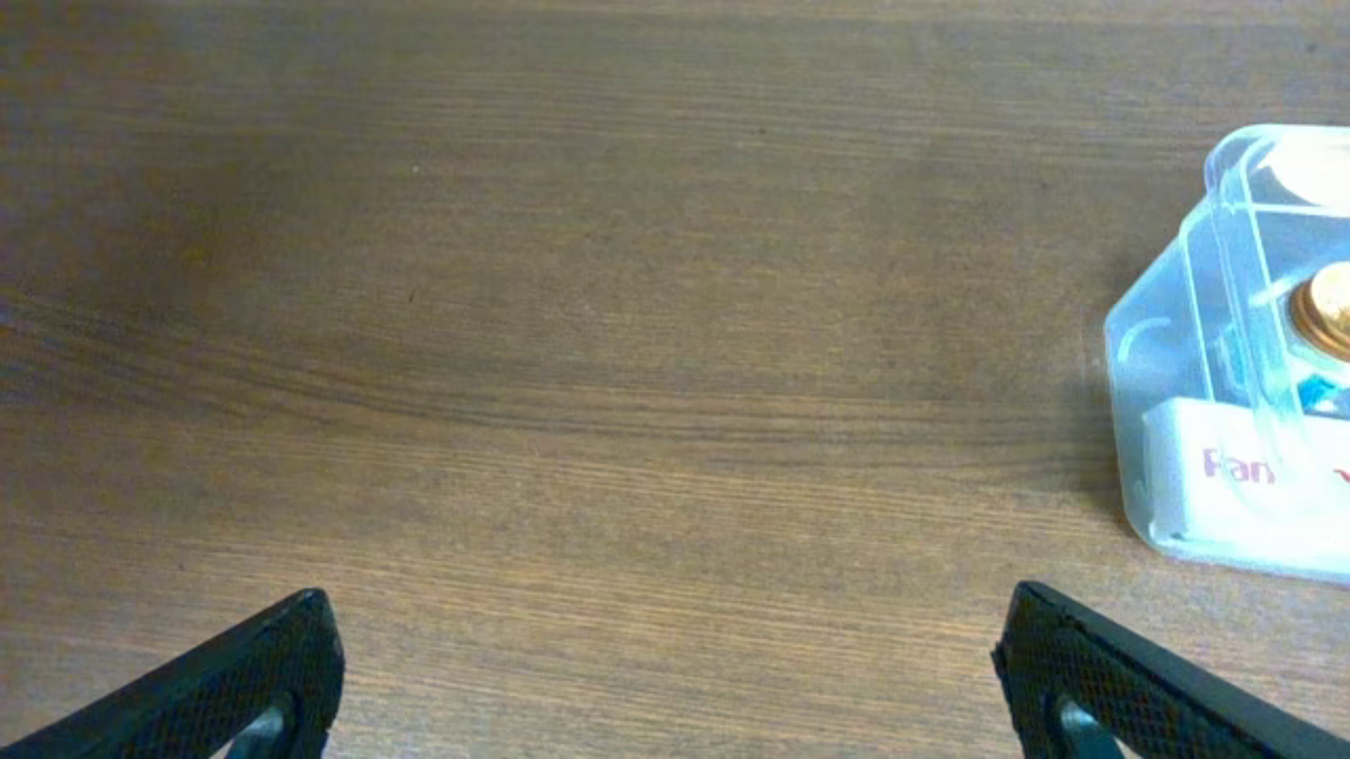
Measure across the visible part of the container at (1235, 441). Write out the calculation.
Actual size ≈ 15.6 cm
Edges: (1227, 135), (1227, 563)
Apparent size = 563 − 135 = 428 px
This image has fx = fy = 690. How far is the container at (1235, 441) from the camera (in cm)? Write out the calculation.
Depth = focal length × actual size / apparent size = 690 × 15.6 / 428 = 25.1 cm
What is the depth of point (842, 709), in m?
0.254
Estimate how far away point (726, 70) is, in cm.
39.8
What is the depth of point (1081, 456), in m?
0.288
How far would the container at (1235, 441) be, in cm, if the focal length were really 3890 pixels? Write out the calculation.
Depth = focal length × actual size / apparent size = 3890 × 15.6 / 428 = 141.8 cm
